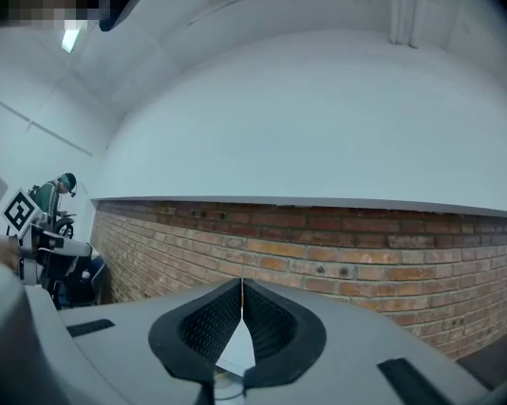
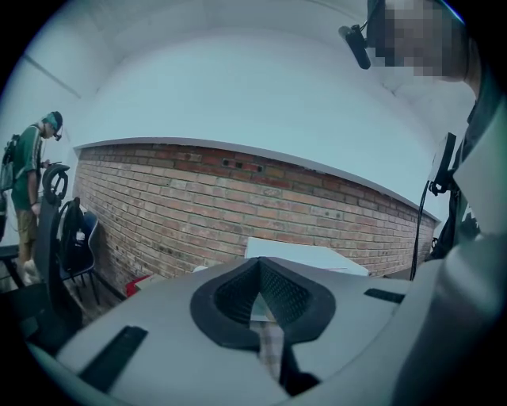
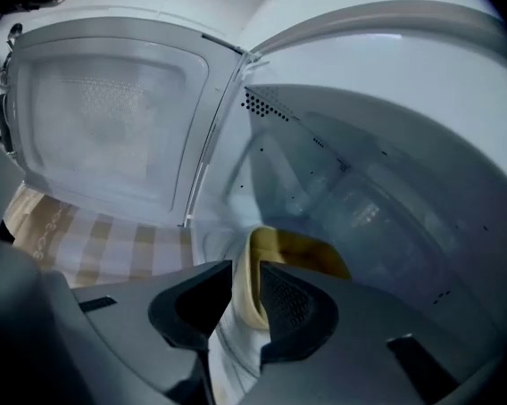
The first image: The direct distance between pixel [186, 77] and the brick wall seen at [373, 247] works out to 2183 mm.
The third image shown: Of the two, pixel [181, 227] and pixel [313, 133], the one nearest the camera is pixel [313, 133].
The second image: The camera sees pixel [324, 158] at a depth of 541 mm.
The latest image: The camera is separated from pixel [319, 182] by 253 mm.
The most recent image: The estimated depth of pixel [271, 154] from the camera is 177 mm.
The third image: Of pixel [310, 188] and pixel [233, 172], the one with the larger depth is pixel [310, 188].
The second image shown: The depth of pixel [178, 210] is 644 mm.
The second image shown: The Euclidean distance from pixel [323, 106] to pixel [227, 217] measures 888 mm.
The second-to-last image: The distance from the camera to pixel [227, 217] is 649 mm.
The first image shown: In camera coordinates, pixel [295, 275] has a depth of 501 mm.
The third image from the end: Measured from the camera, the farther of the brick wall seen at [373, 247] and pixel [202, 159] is pixel [202, 159].
